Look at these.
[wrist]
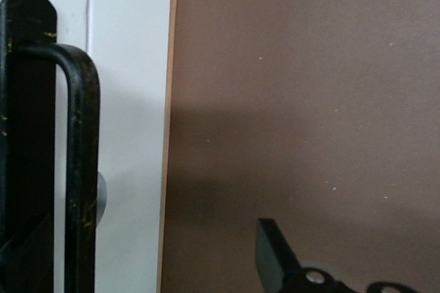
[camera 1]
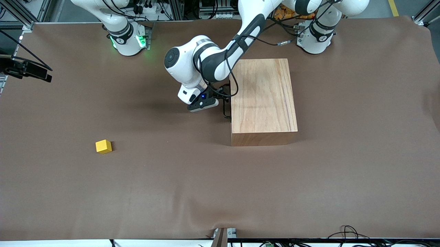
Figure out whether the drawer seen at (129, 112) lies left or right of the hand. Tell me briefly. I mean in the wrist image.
left
